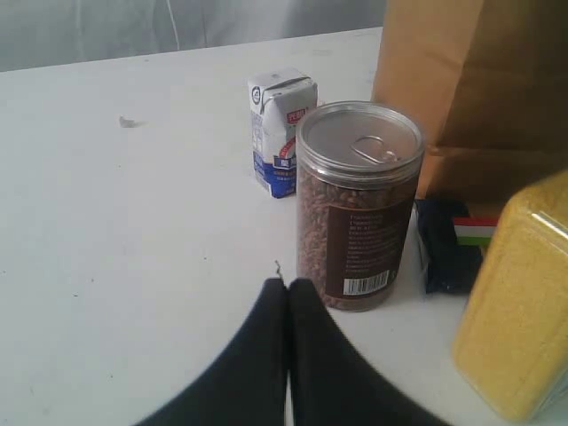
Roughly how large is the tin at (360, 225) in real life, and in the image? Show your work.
Physical size: about 13.9 cm
Opposite edges: (360, 101), (360, 310)
Apparent size = 310 - 101 = 209 px
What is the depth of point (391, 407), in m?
0.06
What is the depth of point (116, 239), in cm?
35.9
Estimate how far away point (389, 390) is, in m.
0.07
